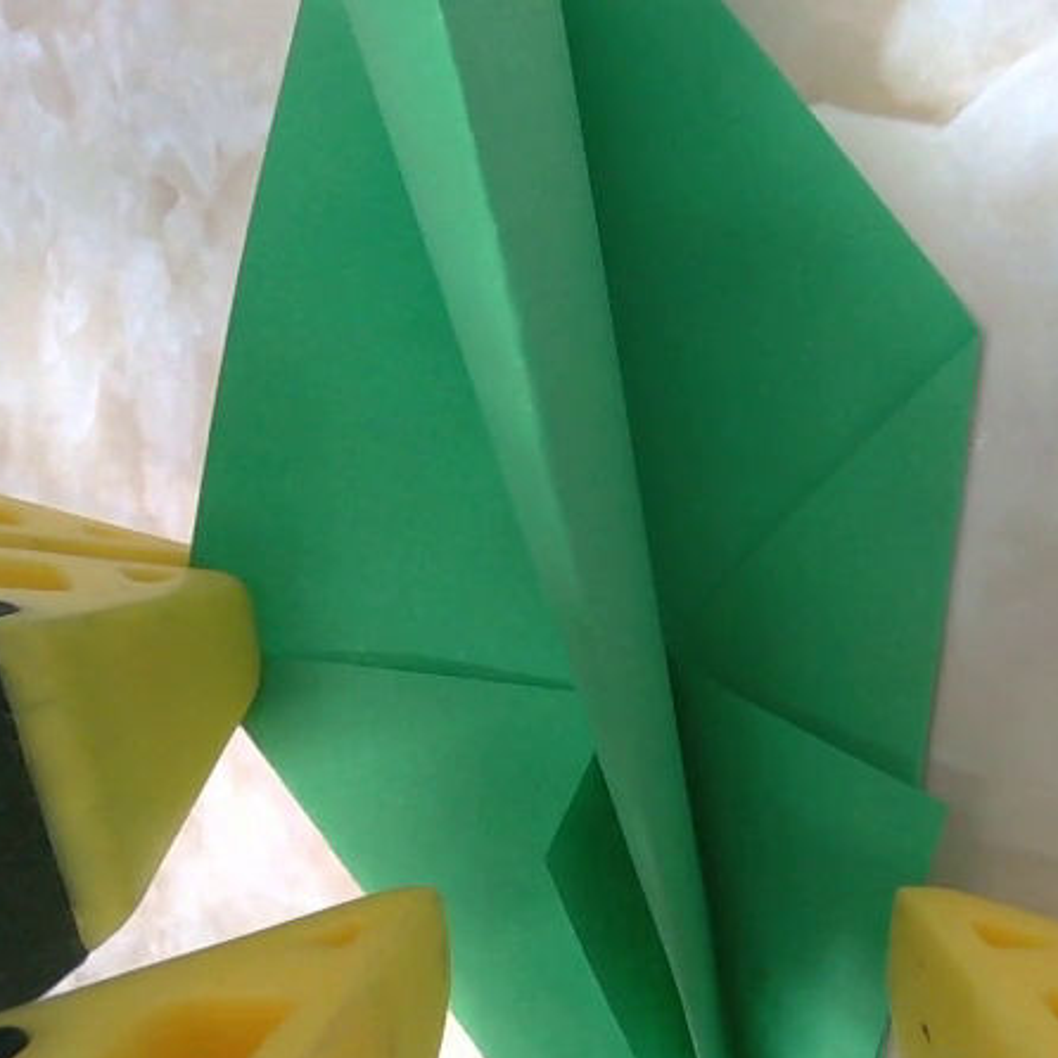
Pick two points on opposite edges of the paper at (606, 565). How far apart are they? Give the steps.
True size ≈ 9.0 cm
Edge pixels: (198, 534), (946, 592)
Size in pixels = sqrt((946 - 198)^2 + (592 - 534)^2) = 750 px
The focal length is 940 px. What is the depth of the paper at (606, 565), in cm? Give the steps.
Depth = focal length * true size / size in pixels = 940 * 9.0 / 750 = 11.3 cm
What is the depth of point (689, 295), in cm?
10.8
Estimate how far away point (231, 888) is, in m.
0.195
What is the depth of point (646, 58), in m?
0.105
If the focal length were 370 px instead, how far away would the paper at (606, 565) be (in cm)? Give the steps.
Depth = focal length * true size / size in pixels = 370 * 9.0 / 750 = 4.4 cm
